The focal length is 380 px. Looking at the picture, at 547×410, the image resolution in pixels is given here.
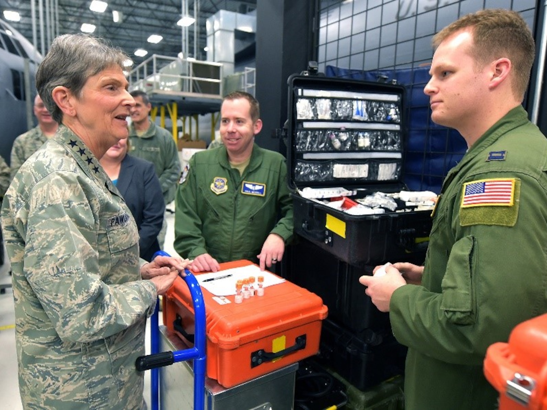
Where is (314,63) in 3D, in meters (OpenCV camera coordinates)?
(0.22, -0.74, 1.99)

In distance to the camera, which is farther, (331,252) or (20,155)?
(20,155)

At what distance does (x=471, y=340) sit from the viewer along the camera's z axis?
0.79 meters

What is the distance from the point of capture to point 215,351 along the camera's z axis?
1.22 m

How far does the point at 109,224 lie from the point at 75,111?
1.06 feet

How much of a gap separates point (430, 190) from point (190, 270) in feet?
4.74

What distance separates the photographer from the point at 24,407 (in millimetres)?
1105

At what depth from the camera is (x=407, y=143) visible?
7.69ft

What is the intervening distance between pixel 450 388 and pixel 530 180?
58 cm

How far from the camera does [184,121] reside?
13654 millimetres

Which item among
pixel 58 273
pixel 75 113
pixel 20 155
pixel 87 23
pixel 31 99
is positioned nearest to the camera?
pixel 58 273

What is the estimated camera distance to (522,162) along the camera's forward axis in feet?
2.63

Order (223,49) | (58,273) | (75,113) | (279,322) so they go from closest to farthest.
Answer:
(58,273) < (75,113) < (279,322) < (223,49)

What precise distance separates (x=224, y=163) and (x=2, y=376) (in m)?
1.93

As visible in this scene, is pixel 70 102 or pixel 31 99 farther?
pixel 31 99

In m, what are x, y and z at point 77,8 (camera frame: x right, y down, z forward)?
(-7.42, -7.43, 14.43)

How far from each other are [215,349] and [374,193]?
1.17m

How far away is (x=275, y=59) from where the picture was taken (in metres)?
2.71

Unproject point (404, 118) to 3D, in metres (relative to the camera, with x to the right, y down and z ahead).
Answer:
(0.75, -0.50, 2.19)

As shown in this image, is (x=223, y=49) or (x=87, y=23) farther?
(x=87, y=23)

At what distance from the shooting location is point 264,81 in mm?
2895

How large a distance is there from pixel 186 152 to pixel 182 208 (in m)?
6.71

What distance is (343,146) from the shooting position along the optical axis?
206cm
